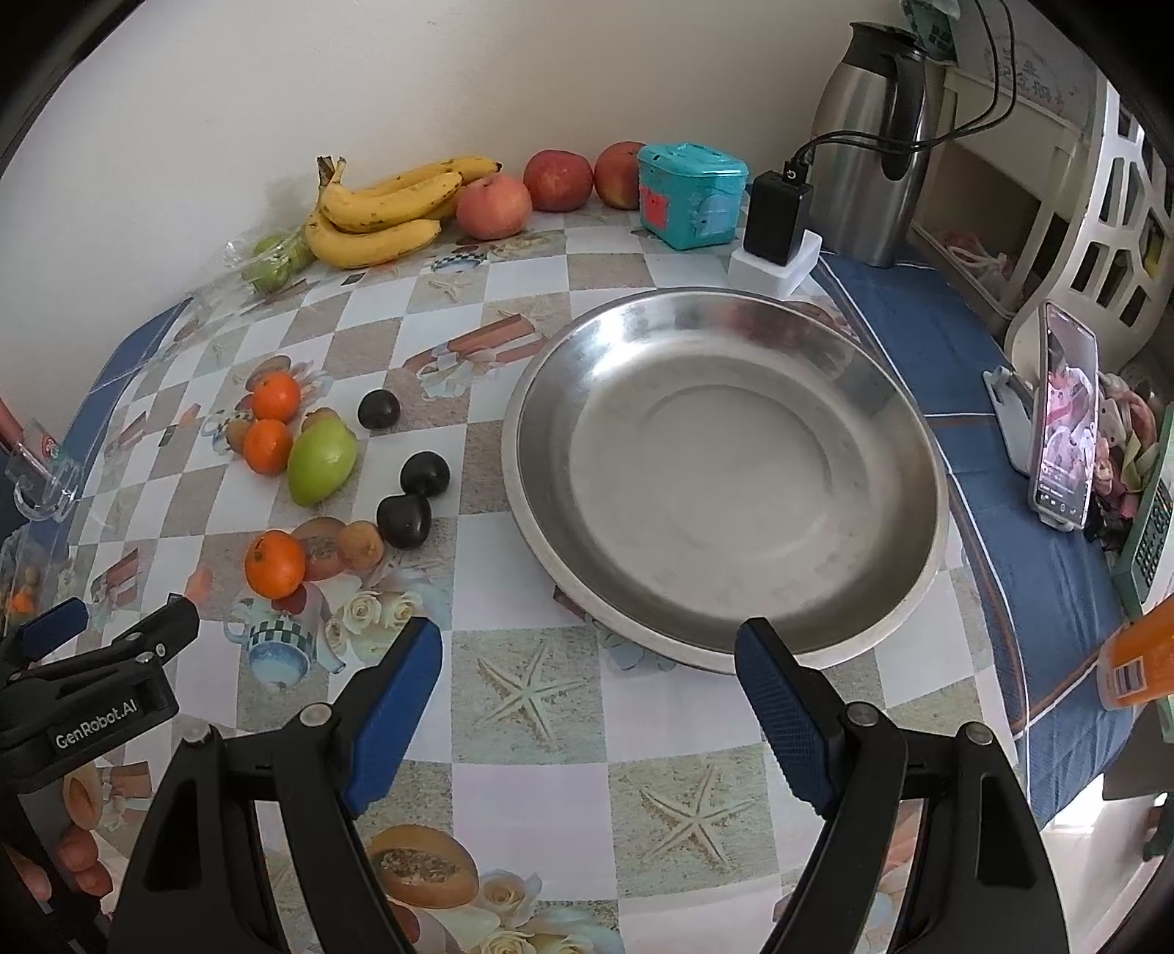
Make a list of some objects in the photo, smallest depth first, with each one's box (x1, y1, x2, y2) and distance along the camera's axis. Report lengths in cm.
small orange fruit: [244, 530, 306, 600]; 18.8 cm
green pear: [286, 417, 358, 506]; 21.5 cm
small orange fruit: [242, 419, 294, 476]; 22.9 cm
round metal tray: [503, 288, 947, 672]; 23.3 cm
black power adapter: [743, 162, 812, 266]; 24.7 cm
small orange fruit: [251, 371, 302, 423]; 25.2 cm
teal plastic box: [637, 143, 748, 250]; 29.4 cm
yellow banana: [318, 159, 462, 233]; 33.3 cm
red apple: [456, 172, 532, 241]; 33.4 cm
yellow banana: [304, 159, 441, 269]; 35.4 cm
green pear: [241, 234, 294, 296]; 35.4 cm
yellow banana: [355, 156, 502, 197]; 35.5 cm
red apple: [594, 141, 644, 210]; 35.9 cm
red apple: [522, 150, 592, 212]; 36.2 cm

